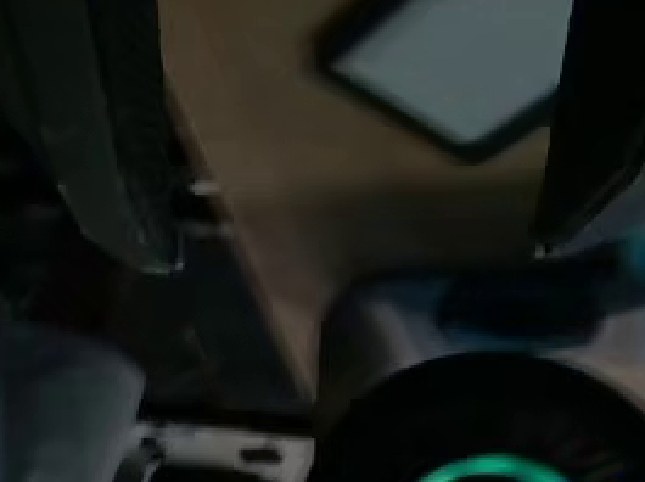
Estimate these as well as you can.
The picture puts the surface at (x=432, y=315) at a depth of 35.1 cm.
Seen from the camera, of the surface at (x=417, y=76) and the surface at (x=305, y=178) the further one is the surface at (x=305, y=178).
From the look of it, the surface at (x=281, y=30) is 26.2 cm from the camera.
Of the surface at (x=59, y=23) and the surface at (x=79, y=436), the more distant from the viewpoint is the surface at (x=79, y=436).
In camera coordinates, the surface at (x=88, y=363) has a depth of 94.8 cm.
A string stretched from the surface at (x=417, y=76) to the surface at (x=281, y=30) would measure 3.8 cm.
